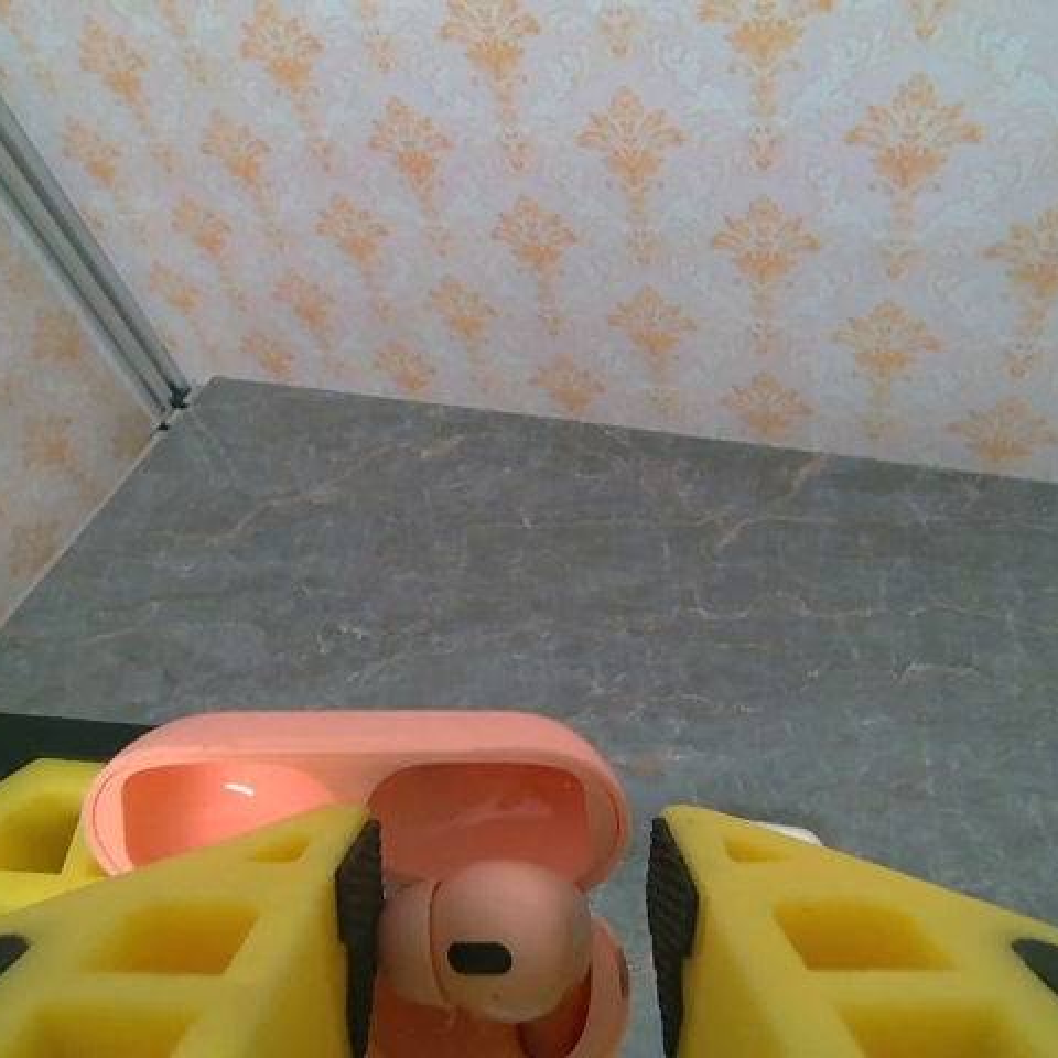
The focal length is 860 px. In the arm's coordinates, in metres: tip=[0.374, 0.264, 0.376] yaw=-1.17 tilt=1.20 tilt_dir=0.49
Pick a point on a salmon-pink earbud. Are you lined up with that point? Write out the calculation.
Salmon-pink earbud: at (490, 942)
Spot straight below the gripper: (523, 860)
Gap right in the image: about -0.001 m
Gap up in the image: about -0.010 m
Image right, in the arm's axes = (cos(yaw), sin(yaw)) = (cos(-1.17), sin(-1.17)) = (0.390, -0.921)
Image up, in the arm's axes = (-sin(yaw), cos(yaw)) = (0.921, 0.390)
Move = gap right * image right + gap up * image up = -0.001 * (0.390, -0.921) + (-0.010) * (0.921, 0.390) = (-0.010, -0.003) m
Goal = tip + move = (0.374, 0.264) + (-0.010, -0.003) = (0.364, 0.261) m
Length of the move = sqrt((-0.010)^2 + (-0.003)^2) = 0.010 m
Lined up (within 0.02 m)? 0.010 < 0.02, so yes
